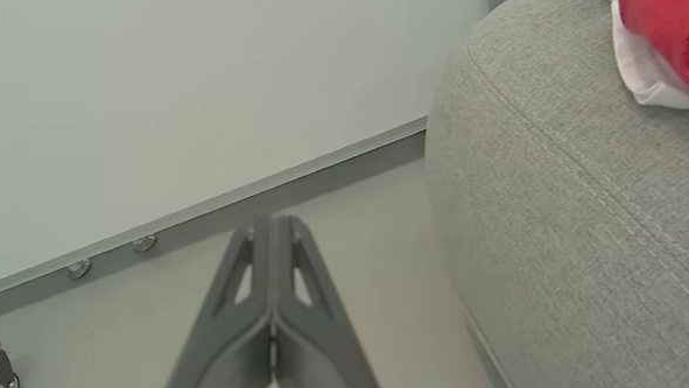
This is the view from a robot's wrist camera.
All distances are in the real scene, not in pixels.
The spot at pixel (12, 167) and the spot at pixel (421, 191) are 51.8 cm apart.
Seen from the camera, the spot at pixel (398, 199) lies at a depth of 76.7 cm.
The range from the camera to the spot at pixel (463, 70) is 38.5 cm.
